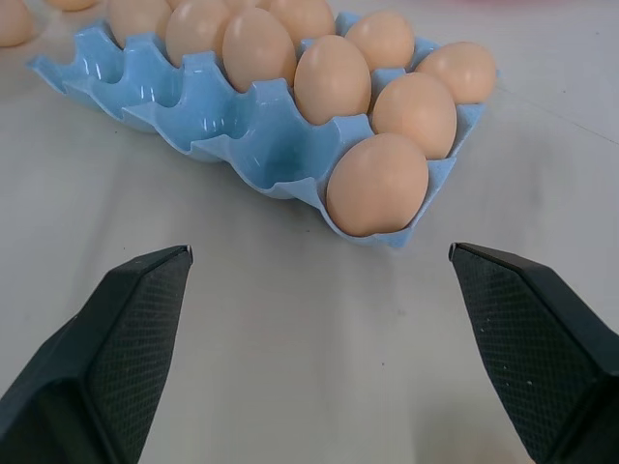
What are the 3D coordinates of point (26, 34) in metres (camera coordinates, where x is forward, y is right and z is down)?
(0.258, -0.189, -0.135)

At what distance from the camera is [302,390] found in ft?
0.45

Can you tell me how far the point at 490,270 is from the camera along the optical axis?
8.4 cm

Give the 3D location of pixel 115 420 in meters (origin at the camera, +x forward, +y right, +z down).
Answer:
(0.062, -0.031, 0.031)

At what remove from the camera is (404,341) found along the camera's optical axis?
0.15m

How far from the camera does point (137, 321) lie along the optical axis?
0.07m

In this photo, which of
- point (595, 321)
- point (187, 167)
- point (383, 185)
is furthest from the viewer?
point (187, 167)

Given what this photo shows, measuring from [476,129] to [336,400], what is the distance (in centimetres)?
17.0

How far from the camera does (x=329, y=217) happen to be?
162 mm

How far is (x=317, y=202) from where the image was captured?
15.8cm

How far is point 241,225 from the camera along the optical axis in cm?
18.2

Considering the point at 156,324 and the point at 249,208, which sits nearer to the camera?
the point at 156,324

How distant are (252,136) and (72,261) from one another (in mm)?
99

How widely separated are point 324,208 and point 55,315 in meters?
0.12

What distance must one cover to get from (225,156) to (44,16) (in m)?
0.23

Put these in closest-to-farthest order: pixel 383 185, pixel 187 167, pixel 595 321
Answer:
pixel 595 321 → pixel 383 185 → pixel 187 167

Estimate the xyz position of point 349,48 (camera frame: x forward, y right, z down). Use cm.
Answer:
(17.9, 2.2, -8.7)

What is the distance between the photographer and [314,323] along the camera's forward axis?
0.499 ft

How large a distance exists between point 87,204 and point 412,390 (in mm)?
171

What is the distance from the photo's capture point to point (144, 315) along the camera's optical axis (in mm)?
72

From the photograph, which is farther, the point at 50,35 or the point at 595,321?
the point at 50,35
